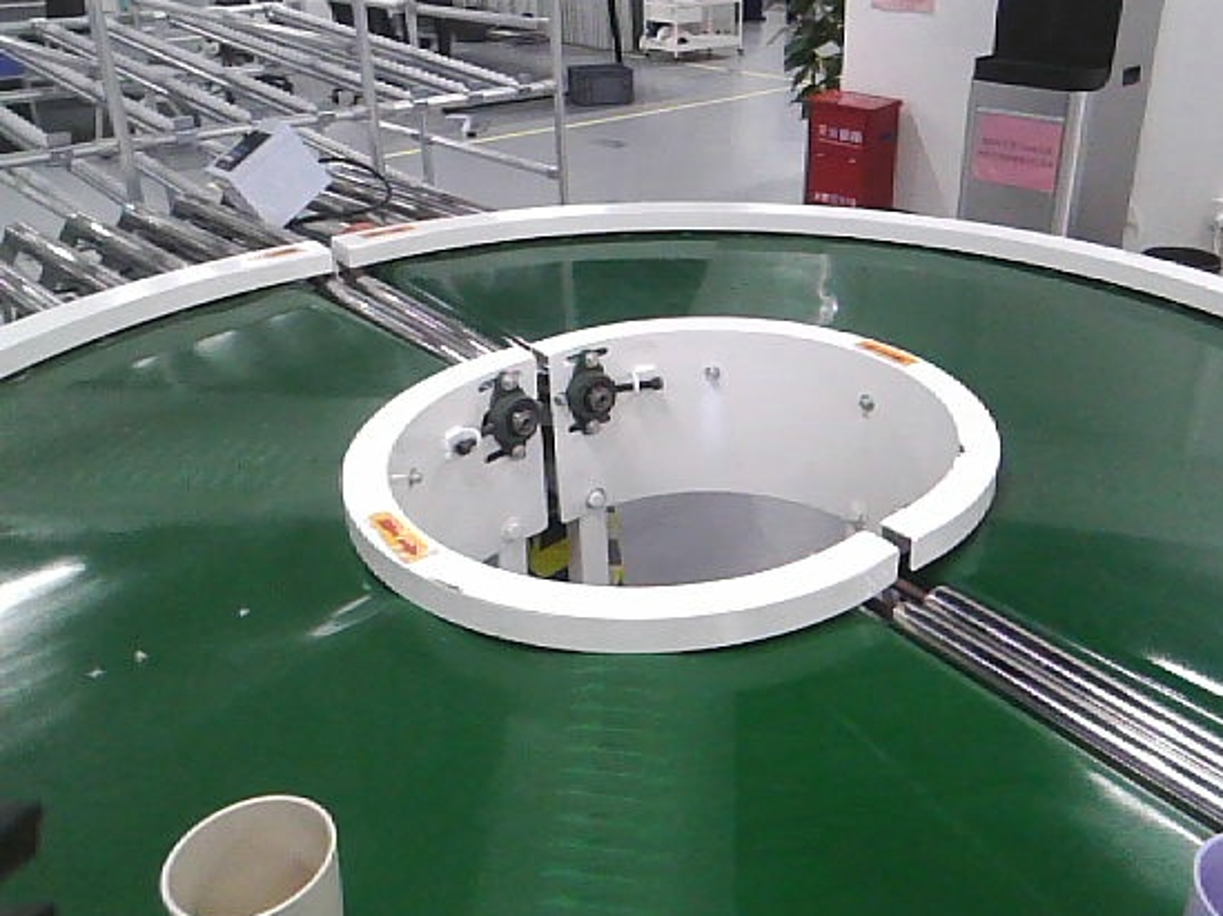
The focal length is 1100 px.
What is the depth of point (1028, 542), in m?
0.98
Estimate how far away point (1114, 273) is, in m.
1.59
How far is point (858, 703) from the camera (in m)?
0.79
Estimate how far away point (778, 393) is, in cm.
134.8
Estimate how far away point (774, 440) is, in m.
1.38
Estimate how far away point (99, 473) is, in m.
1.09
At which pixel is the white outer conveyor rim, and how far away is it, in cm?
(823, 230), 179.5 cm
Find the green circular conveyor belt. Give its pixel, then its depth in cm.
(1201, 486), 108.0 cm
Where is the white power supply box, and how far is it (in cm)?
(277, 170), 200.5 cm
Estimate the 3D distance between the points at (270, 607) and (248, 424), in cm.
36.0
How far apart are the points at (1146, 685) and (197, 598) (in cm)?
75.9
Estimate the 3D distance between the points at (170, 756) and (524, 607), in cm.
25.6
